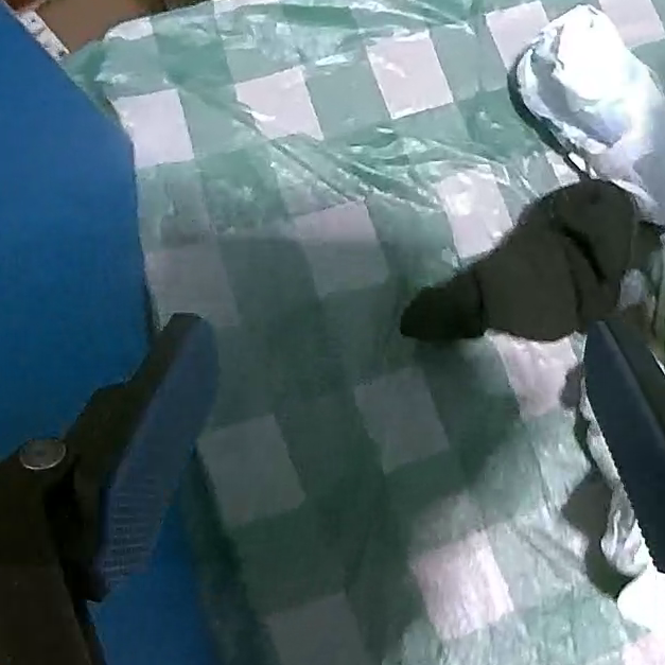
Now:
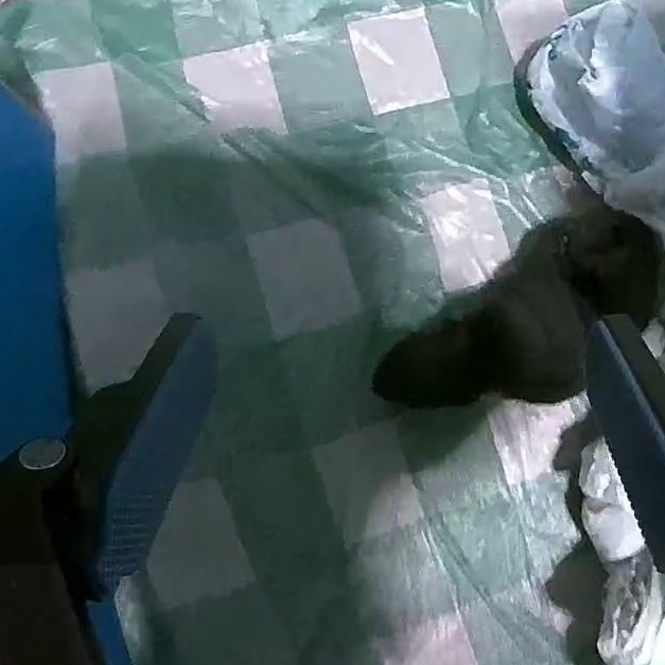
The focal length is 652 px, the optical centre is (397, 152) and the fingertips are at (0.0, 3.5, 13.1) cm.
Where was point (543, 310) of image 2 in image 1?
[541, 268]
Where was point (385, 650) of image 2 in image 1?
[421, 569]
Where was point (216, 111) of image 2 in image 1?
[265, 123]
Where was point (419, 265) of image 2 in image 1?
[436, 236]
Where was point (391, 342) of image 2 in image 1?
[414, 299]
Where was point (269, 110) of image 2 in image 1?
[307, 120]
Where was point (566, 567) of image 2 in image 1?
[579, 494]
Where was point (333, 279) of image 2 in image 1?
[365, 251]
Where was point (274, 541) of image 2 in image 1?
[322, 467]
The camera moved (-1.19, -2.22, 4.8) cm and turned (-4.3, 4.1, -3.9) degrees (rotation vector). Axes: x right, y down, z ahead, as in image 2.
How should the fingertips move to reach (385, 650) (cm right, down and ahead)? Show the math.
Match in image 1: (421, 569)
Lens distortion: too large to triangulate
Depth ≈ 15.8 cm
Right of the camera ≈ -0.4 cm
Down from the camera ≈ 15.4 cm
Offset = (right, down, depth) - fingertips = (-0.4, 15.4, 15.8) - (0.0, 3.5, 13.1) = (-0.4, 11.9, 2.7) cm
Between the fingers? no
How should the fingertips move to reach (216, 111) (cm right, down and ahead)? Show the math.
Match in image 1: (265, 123)
Lens distortion: small
Without the rotation = (265, 123) rotated by (4.3, -4.1, 3.9) degrees = (219, 62)
Disparity in y = 62 - 111 = -49 px
Pixels from centre = 62 - 152 = -90 px
Depth = (focal length * move down - pixels from centre * move ahead) / disparity = (652 * (-2.22) - (-90) * 4.8) / (-49) = (-1447.44 - (-432)) / (-49) = -1015.44 / (-49) = 20.7 cm
Right of the camera = (x - centre x) * depth / focal length = (216 - 397) * 20.7 / 652 = -5.7 cm
Down from the camera = (y - centre y) * depth / focal length = (111 - 152) * 20.7 / 652 = -1.3 cm
Offset = (right, down, depth) - fingertips = (-5.7, -1.3, 20.7) - (0.0, 3.5, 13.1) = (-5.7, -4.8, 7.6) cm
Between the fingers? no
